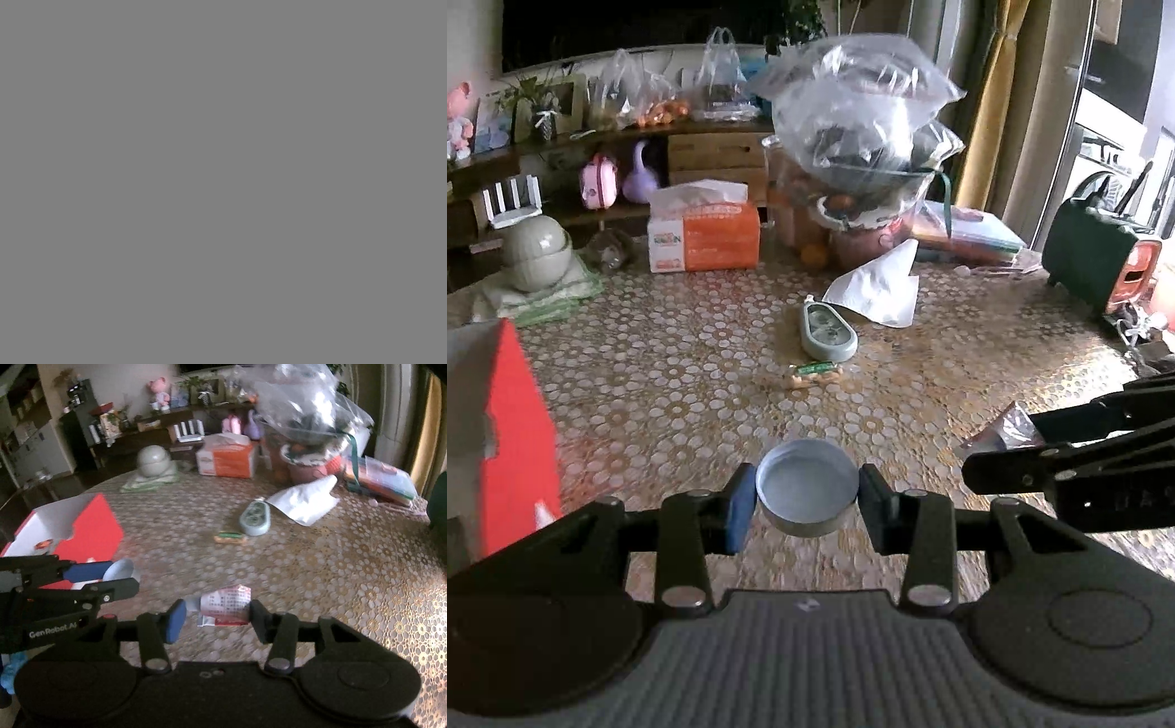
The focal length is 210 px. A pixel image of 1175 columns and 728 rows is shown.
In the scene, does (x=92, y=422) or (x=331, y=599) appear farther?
(x=92, y=422)

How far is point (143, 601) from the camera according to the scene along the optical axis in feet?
0.922

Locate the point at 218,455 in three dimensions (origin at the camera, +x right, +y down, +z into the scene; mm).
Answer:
(-3, -224, 434)

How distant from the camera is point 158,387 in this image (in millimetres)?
1432

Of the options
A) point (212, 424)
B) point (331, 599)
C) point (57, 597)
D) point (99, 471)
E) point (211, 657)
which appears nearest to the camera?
point (57, 597)

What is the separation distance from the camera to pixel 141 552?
1.141 feet

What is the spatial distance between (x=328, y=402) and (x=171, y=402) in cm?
190.5

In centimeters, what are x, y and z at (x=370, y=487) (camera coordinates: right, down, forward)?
(33.9, -15.2, 35.6)

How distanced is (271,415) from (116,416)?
7.633 ft

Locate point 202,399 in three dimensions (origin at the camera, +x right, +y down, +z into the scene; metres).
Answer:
(-0.136, -1.301, 1.380)

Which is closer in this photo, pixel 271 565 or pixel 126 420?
pixel 271 565

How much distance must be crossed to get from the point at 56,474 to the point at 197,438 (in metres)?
2.614

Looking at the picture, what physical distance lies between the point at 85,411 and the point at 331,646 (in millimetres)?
2811

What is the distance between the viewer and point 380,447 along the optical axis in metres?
1.071

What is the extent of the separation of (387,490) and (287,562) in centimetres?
31.6

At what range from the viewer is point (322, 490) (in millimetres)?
340

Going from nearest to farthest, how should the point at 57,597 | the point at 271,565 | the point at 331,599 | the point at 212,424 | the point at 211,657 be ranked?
1. the point at 57,597
2. the point at 211,657
3. the point at 331,599
4. the point at 271,565
5. the point at 212,424

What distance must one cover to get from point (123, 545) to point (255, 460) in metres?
0.353

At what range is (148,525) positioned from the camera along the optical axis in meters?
0.395

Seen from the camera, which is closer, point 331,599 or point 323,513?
point 331,599

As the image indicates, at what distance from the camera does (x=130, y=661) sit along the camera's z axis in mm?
222

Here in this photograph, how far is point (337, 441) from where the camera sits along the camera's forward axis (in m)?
0.297

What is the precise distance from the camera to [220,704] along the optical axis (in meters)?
0.041
